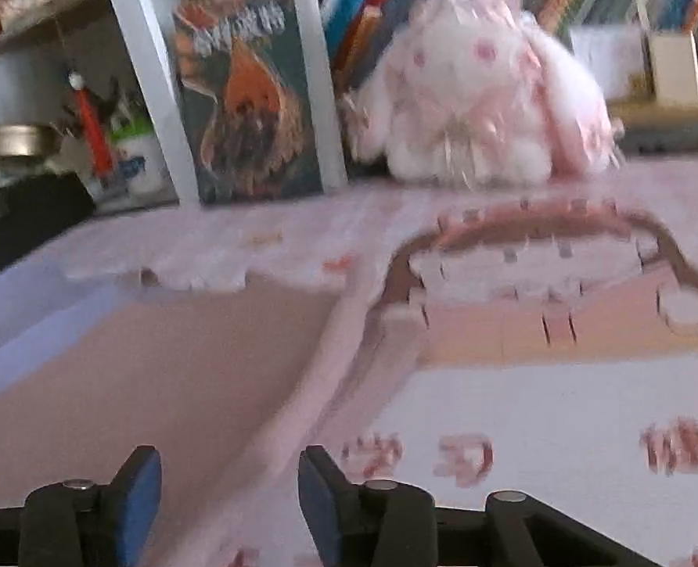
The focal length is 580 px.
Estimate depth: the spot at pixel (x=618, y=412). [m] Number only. 0.217
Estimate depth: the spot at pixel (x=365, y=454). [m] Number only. 0.227
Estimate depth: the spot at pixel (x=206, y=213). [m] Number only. 0.615
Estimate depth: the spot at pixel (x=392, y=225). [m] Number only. 0.462
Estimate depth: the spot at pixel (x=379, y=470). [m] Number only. 0.217
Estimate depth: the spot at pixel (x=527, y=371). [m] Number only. 0.257
